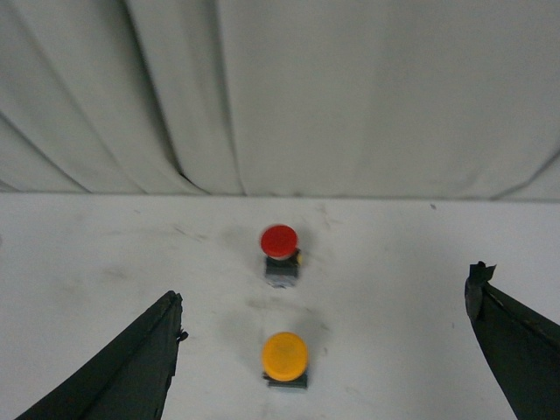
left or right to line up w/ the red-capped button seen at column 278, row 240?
Should be left.
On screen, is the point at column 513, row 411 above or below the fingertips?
In the photo, the point at column 513, row 411 is below the fingertips.
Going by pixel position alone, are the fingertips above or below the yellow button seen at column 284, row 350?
In the shot, the fingertips are above the yellow button seen at column 284, row 350.
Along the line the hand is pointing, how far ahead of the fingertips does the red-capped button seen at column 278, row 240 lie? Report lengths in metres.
0.212 m along the approach axis.
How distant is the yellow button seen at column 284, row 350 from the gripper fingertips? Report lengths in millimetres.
It measures 200 mm.
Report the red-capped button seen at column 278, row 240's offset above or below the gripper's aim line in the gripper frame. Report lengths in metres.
The gripper should go 0.127 m down.
